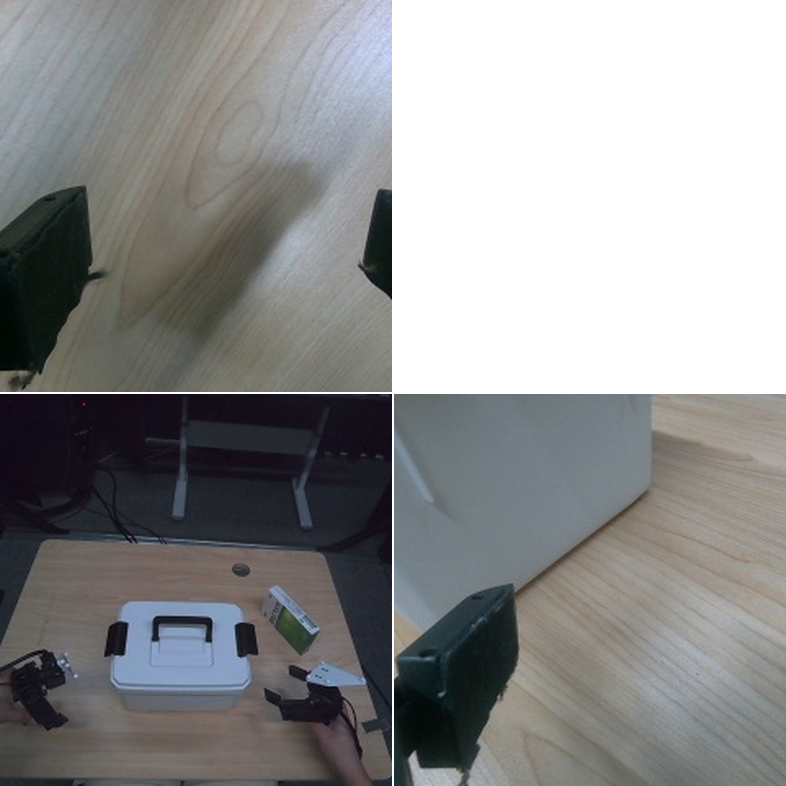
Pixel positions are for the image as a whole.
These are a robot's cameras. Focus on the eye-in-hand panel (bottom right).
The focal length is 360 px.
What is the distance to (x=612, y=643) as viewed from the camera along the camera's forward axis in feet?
0.504

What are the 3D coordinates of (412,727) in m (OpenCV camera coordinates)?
(-0.032, 0.025, 0.067)

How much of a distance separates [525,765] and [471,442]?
0.113m

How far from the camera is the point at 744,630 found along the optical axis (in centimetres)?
14.7

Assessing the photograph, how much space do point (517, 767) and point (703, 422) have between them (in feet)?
0.917

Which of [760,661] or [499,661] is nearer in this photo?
[499,661]

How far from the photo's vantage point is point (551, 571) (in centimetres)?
19.0

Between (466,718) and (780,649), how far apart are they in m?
0.122

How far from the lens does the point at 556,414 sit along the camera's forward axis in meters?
0.144

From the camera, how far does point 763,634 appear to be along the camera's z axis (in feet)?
0.473

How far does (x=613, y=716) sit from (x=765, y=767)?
54mm

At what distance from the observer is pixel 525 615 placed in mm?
172

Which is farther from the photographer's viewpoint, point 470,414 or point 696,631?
point 696,631

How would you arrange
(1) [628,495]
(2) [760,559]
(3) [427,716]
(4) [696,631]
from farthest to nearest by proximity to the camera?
1. (1) [628,495]
2. (2) [760,559]
3. (4) [696,631]
4. (3) [427,716]

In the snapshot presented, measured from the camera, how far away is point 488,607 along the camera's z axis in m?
0.084

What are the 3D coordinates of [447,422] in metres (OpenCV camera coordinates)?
(-0.045, -0.053, 0.116)

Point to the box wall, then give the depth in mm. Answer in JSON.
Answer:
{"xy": [479, 474], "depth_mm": 133}

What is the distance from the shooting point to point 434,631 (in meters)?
0.073
